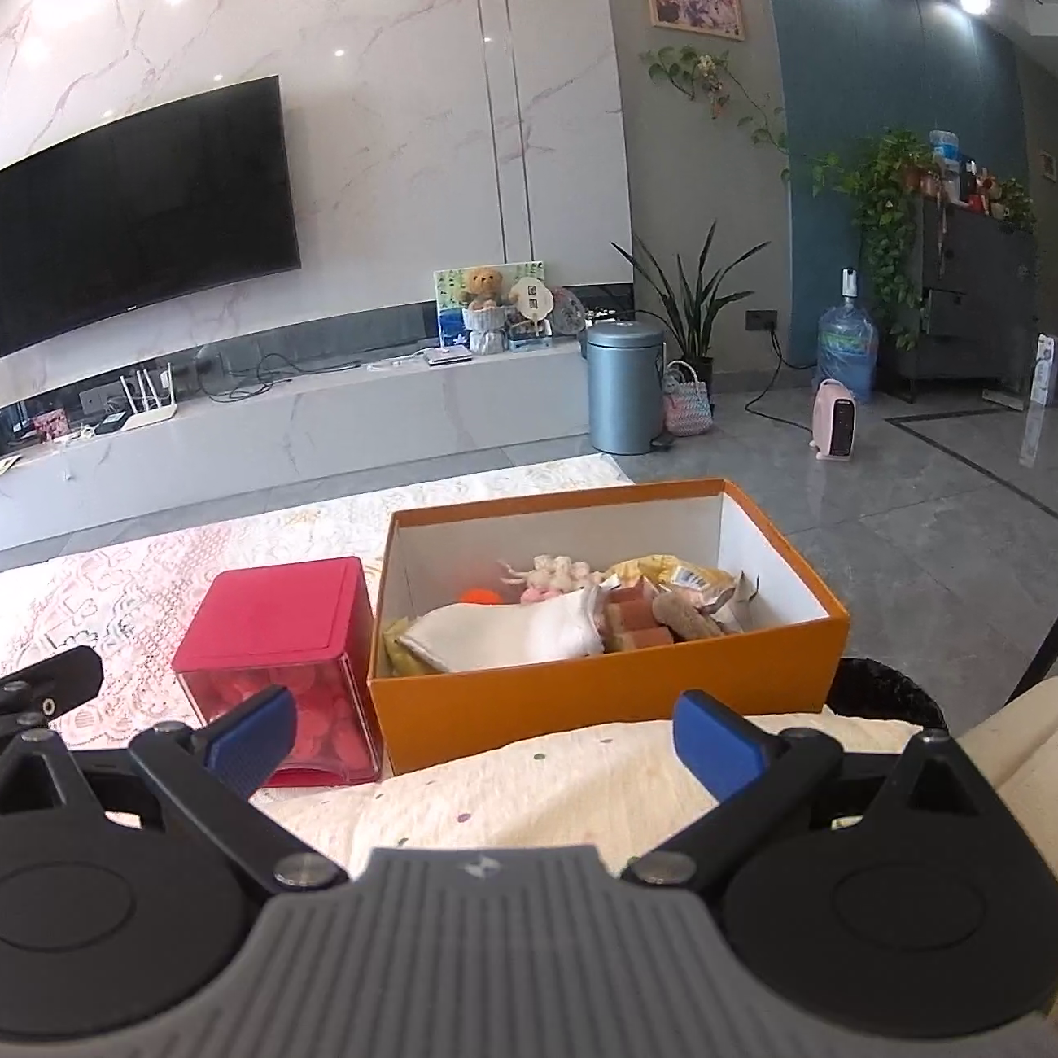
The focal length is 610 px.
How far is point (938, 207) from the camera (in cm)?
168.9
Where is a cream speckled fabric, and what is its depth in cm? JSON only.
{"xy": [577, 797], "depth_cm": 20.0}
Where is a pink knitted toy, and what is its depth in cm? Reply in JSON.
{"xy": [554, 572], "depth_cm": 49.7}
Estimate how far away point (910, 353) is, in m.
2.020
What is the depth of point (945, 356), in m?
2.026
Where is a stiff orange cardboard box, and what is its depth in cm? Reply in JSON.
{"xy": [611, 692], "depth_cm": 32.4}
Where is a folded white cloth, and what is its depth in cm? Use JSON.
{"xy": [513, 629], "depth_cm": 41.9}
